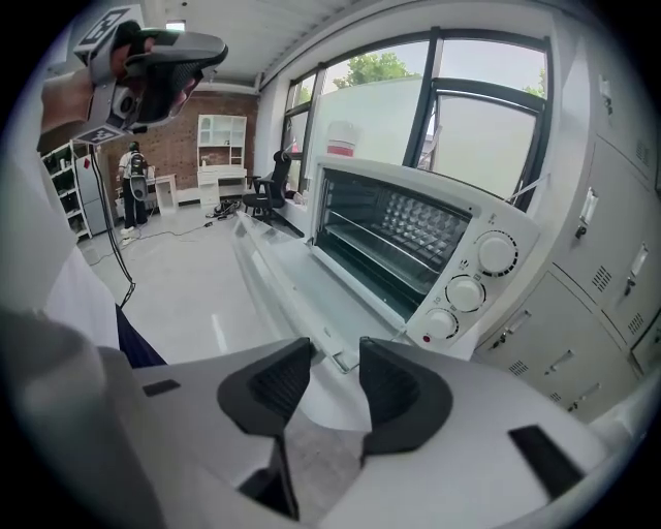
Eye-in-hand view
In this image, the depth of the round white knobs @ (466, 291) is roughly 159 mm.
The actual distance between pixel (277, 156) and the round white knobs @ (466, 291) is close to 2524 mm.
Taking depth into account, pixel (322, 244) and pixel (253, 319) are 918 mm apart.
The distance of pixel (392, 158) from pixel (303, 162) is about 1577 mm.
The distance between the lens and pixel (303, 162) is 2242 mm.
Looking at pixel (245, 304) and pixel (277, 156), what sits nearer the lens is pixel (245, 304).
Comparing pixel (322, 244) with pixel (392, 158), the object at greater depth is pixel (392, 158).
In this photo, of pixel (288, 194) and pixel (253, 319), the more distant one is pixel (288, 194).
